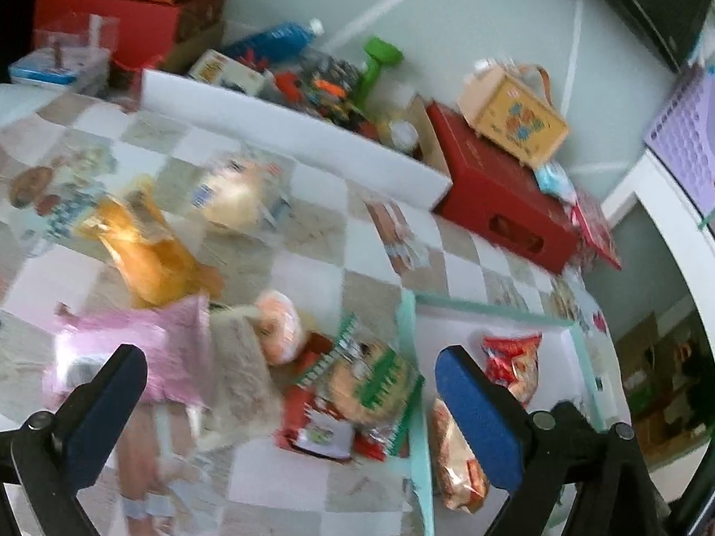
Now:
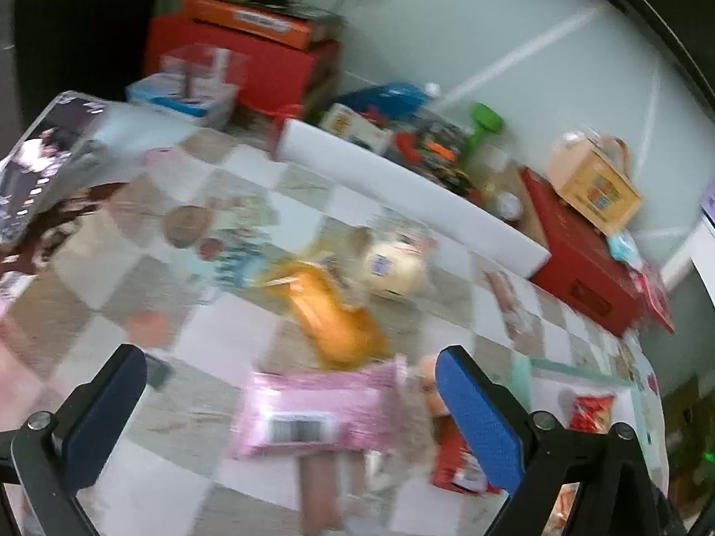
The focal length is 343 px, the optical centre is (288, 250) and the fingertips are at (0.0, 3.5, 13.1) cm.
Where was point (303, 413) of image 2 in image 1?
[98, 356]
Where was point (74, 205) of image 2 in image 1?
out of view
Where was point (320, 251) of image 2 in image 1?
[130, 187]
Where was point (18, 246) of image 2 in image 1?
out of view
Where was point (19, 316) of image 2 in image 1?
out of view
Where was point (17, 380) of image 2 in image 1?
out of view
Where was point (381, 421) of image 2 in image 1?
[169, 365]
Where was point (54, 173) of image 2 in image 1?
out of view
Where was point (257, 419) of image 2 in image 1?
[56, 365]
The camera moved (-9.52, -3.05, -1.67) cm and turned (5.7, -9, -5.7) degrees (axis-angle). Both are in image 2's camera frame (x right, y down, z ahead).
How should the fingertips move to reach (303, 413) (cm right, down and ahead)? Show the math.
Match in image 1: (98, 356)
Lens distortion: too large to triangulate
Estimated depth ≈ 17.9 cm
Right of the camera ≈ 0.9 cm
Down from the camera ≈ 9.3 cm
From the fingertips = (right, down, depth) − fingertips = (0.9, 9.3, 17.9) − (0.0, 3.5, 13.1) = (0.9, 5.8, 4.8) cm
Between the fingers? no
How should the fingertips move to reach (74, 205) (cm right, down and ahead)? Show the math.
Match in image 1: out of view, so can't triangulate
Estimated depth ≈ 27.5 cm
Right of the camera ≈ -20.1 cm
Down from the camera ≈ -4.2 cm
From the fingertips = (right, down, depth) − fingertips = (-20.1, -4.2, 27.5) − (0.0, 3.5, 13.1) = (-20.1, -7.7, 14.4) cm
Between the fingers? no
